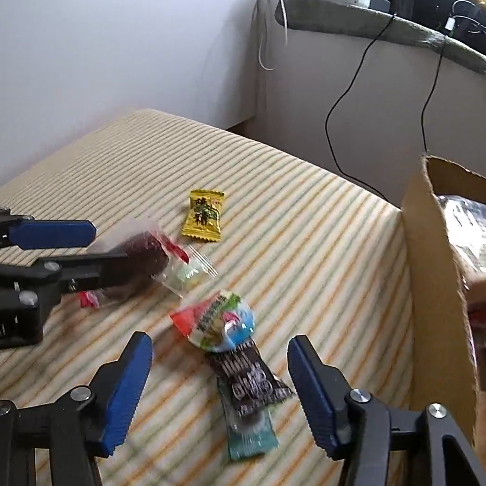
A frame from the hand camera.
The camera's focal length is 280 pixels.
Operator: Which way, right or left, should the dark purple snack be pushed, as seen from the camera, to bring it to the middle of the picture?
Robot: right
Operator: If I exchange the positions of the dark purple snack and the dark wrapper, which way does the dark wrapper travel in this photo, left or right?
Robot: left
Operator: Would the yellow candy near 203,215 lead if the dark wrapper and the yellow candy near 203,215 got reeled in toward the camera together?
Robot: no
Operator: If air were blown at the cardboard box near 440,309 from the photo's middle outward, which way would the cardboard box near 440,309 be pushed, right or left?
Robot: right
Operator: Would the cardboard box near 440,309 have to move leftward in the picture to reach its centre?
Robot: yes
